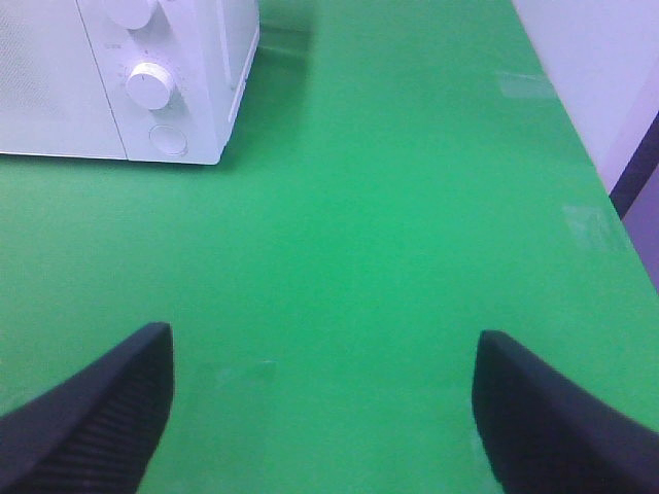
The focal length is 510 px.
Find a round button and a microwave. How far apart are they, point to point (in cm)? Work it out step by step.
Round button: at (149, 86), depth ≈ 43.4 cm
Microwave: at (113, 79), depth ≈ 44.8 cm
Difference in the image plane ≈ 3.7 cm
Depth difference = 44.8 − 43.4 = 1.4 cm
Distance = √(difference in the image plane² + depth difference²) = √(3.7² + 1.4²) = 4.0 cm
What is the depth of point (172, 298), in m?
0.422
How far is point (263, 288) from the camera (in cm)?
43.3
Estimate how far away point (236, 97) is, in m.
0.566
